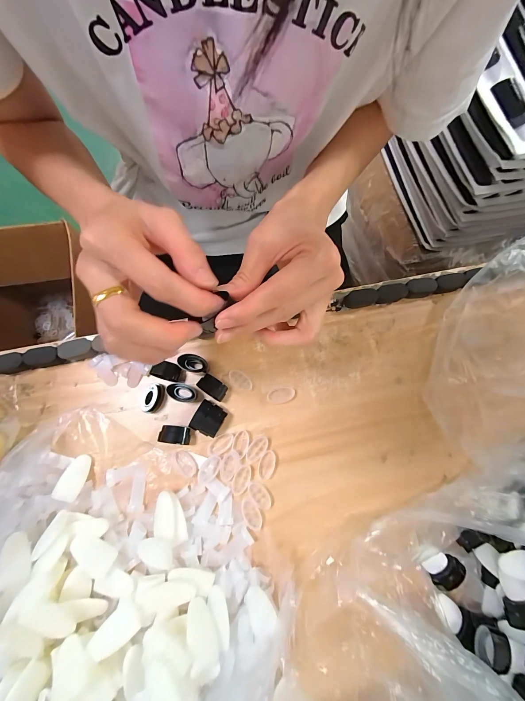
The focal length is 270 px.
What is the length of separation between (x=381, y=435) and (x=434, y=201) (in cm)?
48.6

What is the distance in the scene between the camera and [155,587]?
256mm

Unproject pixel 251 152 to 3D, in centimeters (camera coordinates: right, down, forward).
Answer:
(-0.9, -16.4, 22.2)

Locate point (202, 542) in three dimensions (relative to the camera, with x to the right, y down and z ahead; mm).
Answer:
(-62, 201, 281)

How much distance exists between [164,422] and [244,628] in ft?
0.70

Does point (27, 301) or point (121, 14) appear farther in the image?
point (27, 301)

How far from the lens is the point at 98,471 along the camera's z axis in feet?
0.97

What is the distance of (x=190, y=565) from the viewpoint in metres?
0.27

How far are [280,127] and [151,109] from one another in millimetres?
98

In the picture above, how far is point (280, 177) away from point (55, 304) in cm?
102.2

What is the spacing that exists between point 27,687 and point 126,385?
0.829 feet

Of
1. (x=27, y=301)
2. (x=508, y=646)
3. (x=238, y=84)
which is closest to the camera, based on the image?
(x=238, y=84)

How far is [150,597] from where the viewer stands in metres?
0.25

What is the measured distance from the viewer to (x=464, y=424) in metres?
0.31

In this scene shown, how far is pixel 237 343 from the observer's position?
33.0 centimetres

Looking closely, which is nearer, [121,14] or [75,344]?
[121,14]

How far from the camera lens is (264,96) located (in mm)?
189

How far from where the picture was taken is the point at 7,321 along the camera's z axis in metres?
0.85

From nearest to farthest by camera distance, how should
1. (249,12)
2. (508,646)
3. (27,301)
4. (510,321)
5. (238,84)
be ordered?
(249,12)
(238,84)
(508,646)
(510,321)
(27,301)

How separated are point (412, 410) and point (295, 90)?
325mm

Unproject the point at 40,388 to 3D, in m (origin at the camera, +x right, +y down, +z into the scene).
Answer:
(-0.263, 0.045, 0.317)

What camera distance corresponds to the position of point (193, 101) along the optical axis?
191 millimetres
